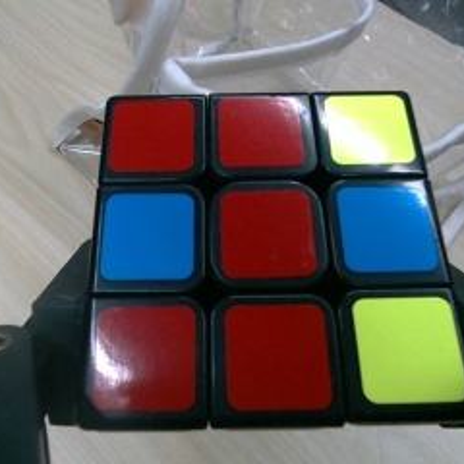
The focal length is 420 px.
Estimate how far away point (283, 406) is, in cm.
5.3
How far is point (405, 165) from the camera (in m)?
0.064
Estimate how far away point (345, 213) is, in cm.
6.2
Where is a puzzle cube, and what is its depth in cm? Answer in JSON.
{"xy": [273, 256], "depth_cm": 6.0}
